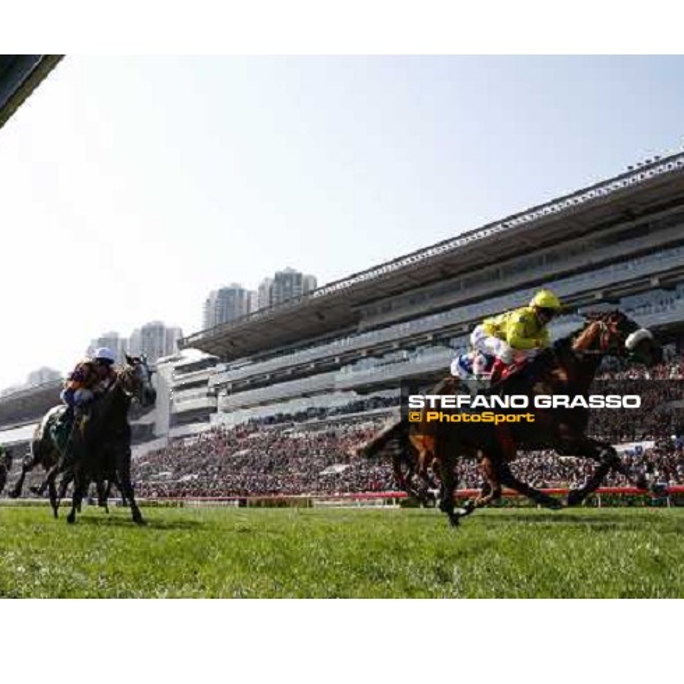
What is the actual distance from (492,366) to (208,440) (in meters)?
6.44

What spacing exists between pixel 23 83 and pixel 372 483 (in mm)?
8567

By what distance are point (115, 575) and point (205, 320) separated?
492cm

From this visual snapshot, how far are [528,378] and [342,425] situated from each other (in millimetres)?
4412

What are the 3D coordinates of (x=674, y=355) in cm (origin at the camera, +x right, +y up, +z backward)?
(386, -15, -831)

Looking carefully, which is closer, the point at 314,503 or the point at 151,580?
the point at 151,580

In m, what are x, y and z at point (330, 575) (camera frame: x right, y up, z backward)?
(-0.10, -1.90, -5.76)

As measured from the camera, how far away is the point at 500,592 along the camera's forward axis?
541 cm

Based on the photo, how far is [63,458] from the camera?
469 inches

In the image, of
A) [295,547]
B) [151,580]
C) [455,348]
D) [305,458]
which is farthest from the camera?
[305,458]

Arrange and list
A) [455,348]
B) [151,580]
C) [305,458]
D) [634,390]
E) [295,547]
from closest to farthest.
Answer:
[151,580] < [295,547] < [634,390] < [455,348] < [305,458]

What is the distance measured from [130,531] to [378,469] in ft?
12.5

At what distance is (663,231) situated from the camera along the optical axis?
10.5 meters

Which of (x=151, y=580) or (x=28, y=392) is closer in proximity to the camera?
(x=151, y=580)

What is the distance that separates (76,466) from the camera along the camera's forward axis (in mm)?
11181

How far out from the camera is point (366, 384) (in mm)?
11516

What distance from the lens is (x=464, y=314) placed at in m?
10.5

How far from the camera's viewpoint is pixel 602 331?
8618mm

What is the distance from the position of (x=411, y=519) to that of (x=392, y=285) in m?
4.00

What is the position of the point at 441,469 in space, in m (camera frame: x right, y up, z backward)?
(1.23, -1.57, -8.74)

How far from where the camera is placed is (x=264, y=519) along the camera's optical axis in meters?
9.59

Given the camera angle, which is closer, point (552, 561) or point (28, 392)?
point (552, 561)

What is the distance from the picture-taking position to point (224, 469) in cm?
1266
